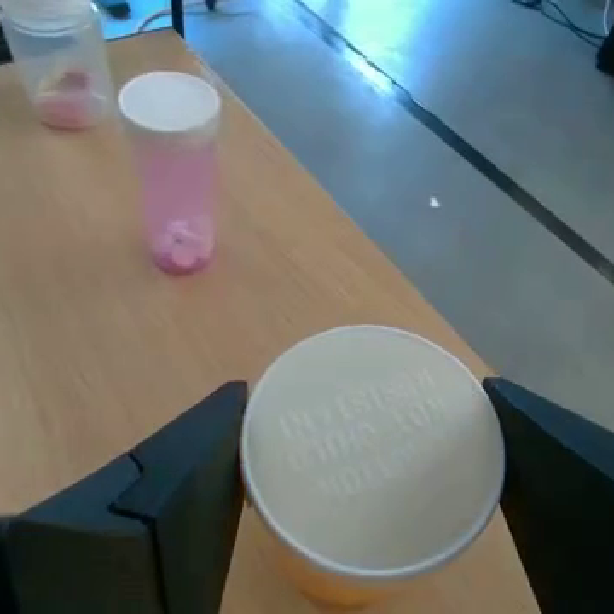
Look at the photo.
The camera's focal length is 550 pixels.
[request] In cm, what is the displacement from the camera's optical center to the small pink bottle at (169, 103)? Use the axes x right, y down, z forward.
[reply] (-4.0, -5.6, 14.7)
